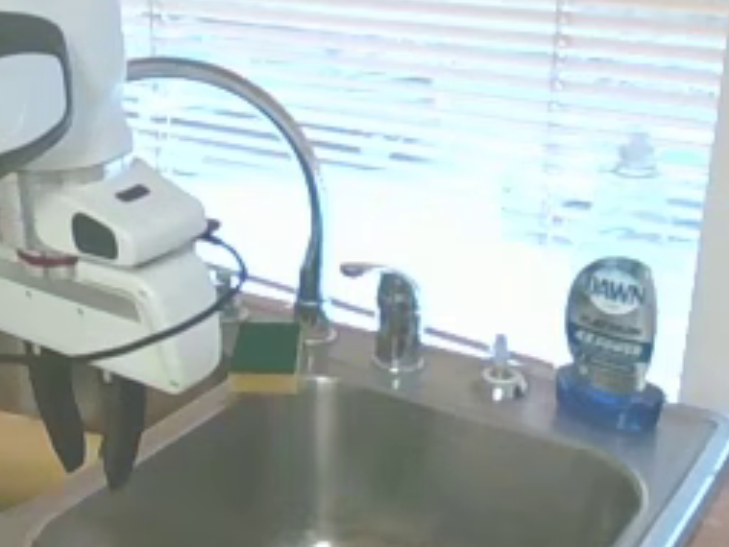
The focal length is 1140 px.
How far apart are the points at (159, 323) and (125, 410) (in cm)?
9.6
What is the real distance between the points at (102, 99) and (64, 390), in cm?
20.9
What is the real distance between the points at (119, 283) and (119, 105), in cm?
10.0
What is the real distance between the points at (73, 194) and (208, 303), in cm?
9.5
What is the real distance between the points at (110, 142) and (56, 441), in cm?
21.9
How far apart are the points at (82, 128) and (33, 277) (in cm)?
11.6
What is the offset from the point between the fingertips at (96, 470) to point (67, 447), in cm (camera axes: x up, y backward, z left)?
1.5, -0.5, 2.0
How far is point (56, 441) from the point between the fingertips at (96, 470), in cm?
3.2
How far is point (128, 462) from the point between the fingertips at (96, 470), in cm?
3.9
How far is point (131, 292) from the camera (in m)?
0.617
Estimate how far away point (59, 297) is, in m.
0.672
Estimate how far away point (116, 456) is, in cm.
70.8
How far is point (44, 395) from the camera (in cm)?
73.3
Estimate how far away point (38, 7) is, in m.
0.562
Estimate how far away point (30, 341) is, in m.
0.720
